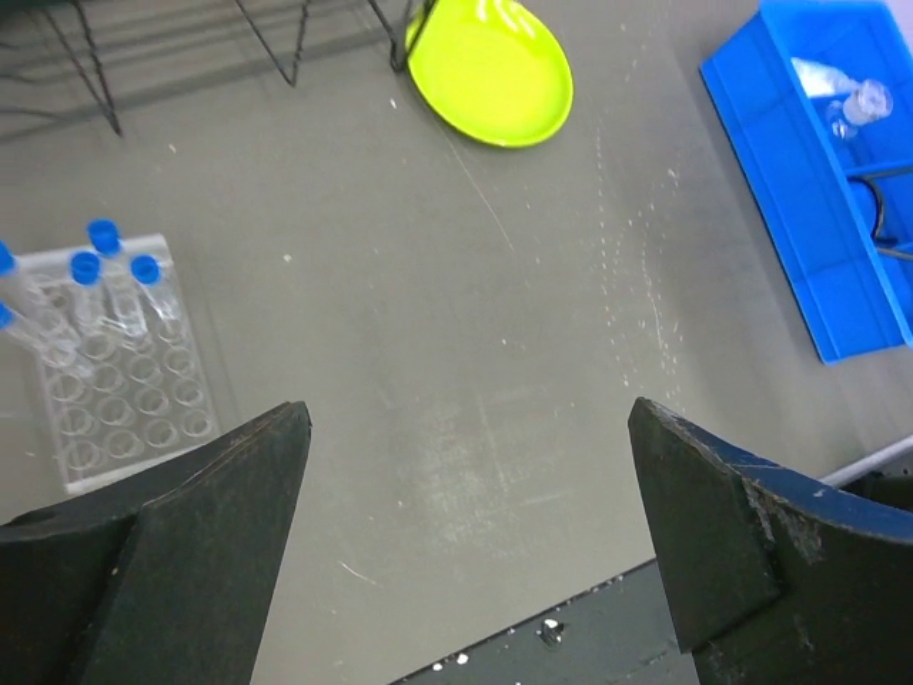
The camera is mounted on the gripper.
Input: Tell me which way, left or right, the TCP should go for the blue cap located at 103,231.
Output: Left!
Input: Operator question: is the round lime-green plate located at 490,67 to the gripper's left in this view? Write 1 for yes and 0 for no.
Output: 0
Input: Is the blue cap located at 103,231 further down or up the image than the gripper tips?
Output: The blue cap located at 103,231 is further up in the image.
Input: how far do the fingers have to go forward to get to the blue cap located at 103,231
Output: About 132 mm, forward only.
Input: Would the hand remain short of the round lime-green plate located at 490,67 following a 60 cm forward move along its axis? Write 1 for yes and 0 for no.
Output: 0
